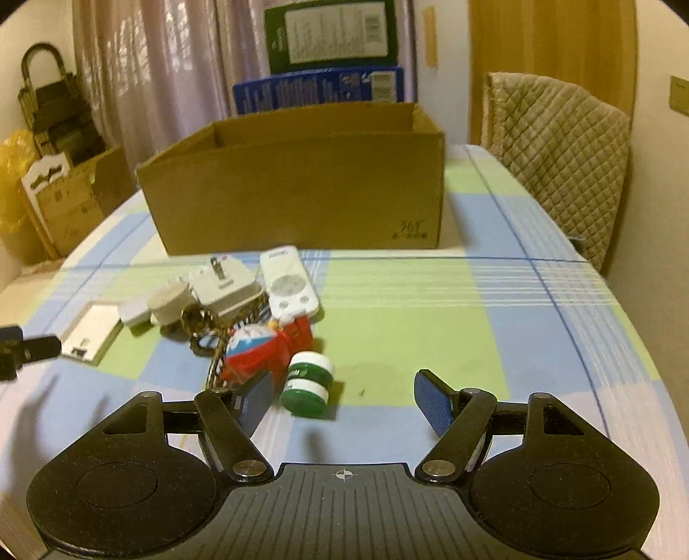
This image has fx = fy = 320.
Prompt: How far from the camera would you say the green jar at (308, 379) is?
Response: Approximately 19.4 cm.

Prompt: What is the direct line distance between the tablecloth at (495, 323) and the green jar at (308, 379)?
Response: Approximately 16.4 cm.

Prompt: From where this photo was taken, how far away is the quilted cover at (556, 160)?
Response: Approximately 57.6 cm.

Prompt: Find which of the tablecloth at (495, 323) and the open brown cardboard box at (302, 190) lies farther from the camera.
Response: The open brown cardboard box.

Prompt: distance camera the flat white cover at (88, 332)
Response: Approximately 28.0 cm.

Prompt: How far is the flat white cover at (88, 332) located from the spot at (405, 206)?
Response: Approximately 37.4 cm.

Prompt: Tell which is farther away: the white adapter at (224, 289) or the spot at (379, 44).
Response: The spot at (379, 44).

